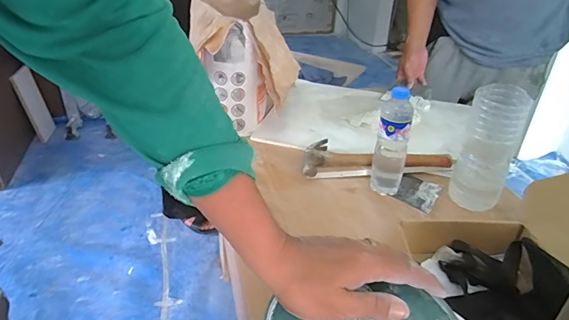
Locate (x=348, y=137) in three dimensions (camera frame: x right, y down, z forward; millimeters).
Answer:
(161, -57, 1042)

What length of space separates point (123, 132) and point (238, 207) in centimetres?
11.6

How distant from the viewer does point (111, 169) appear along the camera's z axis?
2.014 metres

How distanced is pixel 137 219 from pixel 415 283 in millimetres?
1511

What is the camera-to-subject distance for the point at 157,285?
1413 millimetres

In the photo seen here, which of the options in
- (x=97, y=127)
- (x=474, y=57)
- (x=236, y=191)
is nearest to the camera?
(x=236, y=191)

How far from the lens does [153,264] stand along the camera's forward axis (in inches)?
58.86

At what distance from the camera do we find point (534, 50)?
3.629 ft

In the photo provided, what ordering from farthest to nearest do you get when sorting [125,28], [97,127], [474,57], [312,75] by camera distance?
[97,127] → [312,75] → [474,57] → [125,28]

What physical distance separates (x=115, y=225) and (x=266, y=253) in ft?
4.856

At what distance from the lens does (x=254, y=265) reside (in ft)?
1.205

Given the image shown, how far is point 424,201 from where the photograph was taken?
84.2 centimetres

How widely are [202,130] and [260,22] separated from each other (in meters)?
0.688

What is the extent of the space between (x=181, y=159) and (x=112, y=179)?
1756 mm

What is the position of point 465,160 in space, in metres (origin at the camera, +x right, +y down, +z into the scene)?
(0.358, 0.001, 0.824)

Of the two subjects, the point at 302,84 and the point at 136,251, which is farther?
the point at 136,251

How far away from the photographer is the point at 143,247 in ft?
5.148

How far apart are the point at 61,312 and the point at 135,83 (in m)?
1.282

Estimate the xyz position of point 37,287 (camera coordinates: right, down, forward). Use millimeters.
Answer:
(-831, 431, 1406)

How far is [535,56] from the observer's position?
111.5 centimetres

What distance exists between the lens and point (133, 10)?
1.056 ft

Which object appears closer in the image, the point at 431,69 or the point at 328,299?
the point at 328,299

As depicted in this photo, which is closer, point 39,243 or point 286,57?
point 286,57
